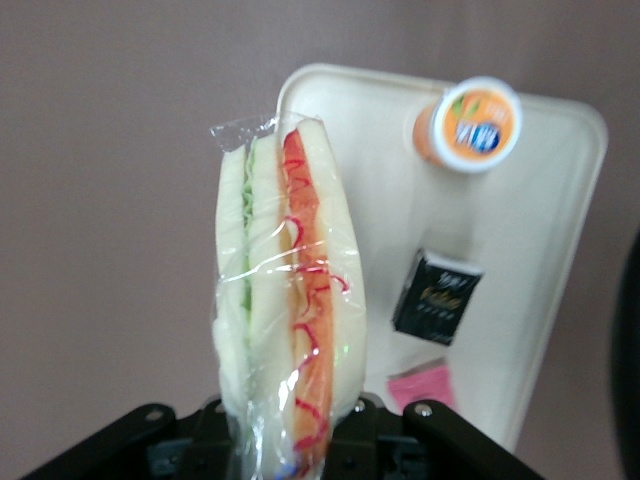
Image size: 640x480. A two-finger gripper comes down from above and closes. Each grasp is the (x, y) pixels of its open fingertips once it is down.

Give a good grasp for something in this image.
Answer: [[456, 72], [467, 183]]

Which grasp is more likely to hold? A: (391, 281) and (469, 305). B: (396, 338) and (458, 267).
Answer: A

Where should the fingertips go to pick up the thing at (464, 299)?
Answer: [[387, 285], [467, 315]]

